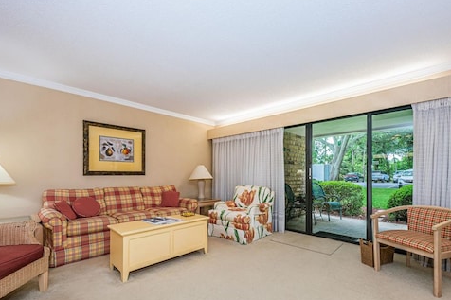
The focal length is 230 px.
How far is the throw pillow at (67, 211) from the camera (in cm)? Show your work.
Edges: (56, 201), (76, 218)
True size ≈ 36.6 cm
Apparent size = √((76 - 56)² + (218 - 201)²) = 26 px
Distance = focal length × true size / apparent size = 230 × 36.6 / 26 = 323.8 cm
